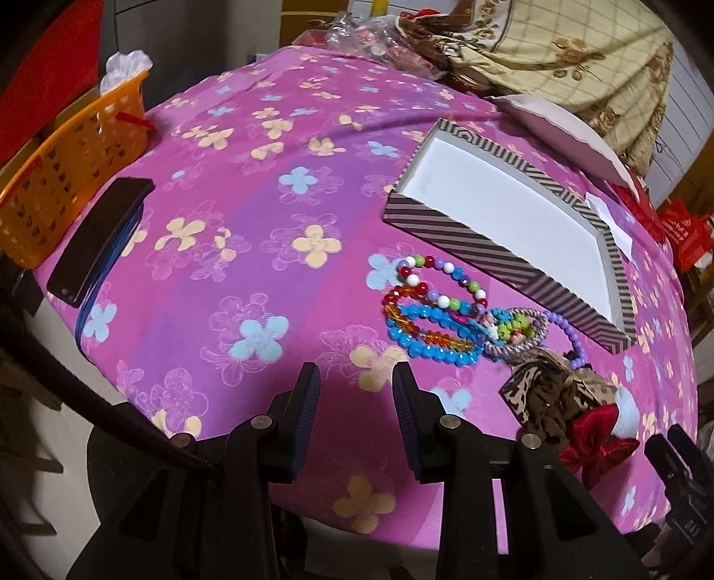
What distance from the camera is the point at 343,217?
239mm

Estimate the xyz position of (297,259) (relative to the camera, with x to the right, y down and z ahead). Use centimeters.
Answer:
(-4.7, -3.2, 21.0)

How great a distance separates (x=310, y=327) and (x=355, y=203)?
0.432 feet

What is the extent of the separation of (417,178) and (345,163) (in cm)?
8.2

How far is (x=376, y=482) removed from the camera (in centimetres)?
14.3

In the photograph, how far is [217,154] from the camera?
0.254 m

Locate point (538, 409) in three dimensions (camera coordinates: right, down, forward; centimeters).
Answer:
(14.0, 8.5, 16.6)

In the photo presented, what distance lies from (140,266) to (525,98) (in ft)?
2.464

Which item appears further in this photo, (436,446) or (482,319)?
(482,319)

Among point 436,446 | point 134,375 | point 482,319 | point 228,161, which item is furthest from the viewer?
point 228,161

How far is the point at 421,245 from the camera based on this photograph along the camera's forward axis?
23.9cm

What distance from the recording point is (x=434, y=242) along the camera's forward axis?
23.7 centimetres

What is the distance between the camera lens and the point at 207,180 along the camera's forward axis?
9.31 inches

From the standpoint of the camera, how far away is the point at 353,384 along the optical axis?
172mm

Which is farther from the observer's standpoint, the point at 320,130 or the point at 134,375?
the point at 320,130

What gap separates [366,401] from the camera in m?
0.168

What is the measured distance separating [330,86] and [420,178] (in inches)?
12.79
